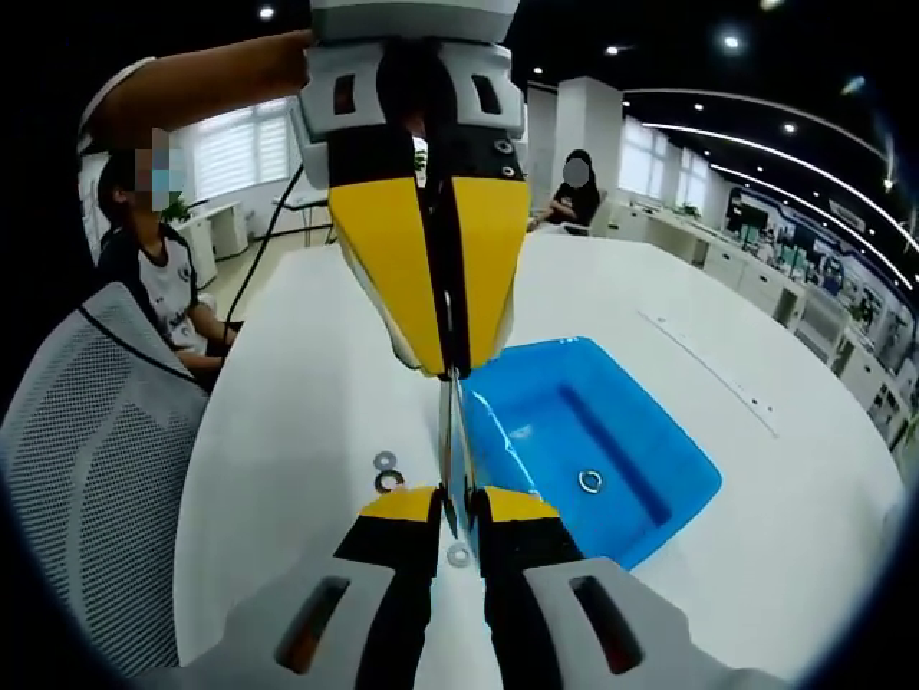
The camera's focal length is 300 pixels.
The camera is 0.18 meters above the table.
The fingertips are 0.06 meters off the table.
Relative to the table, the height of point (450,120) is 0.19 meters.
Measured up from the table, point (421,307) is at 0.15 meters.
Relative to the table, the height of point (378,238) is 0.16 meters.
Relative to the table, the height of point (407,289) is 0.15 meters.
